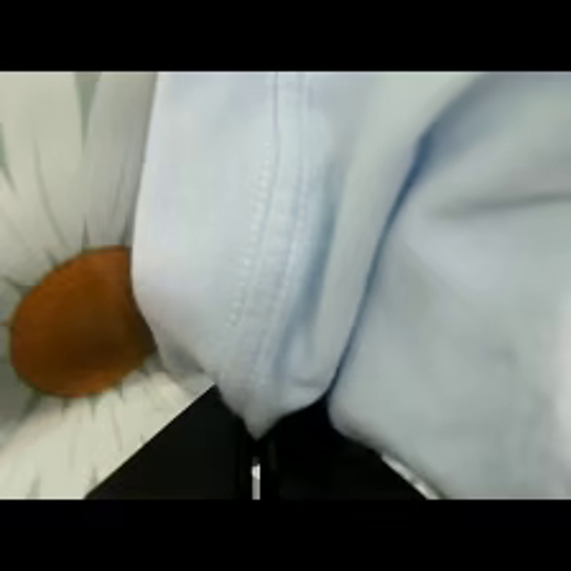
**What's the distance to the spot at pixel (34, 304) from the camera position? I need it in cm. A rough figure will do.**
about 12 centimetres

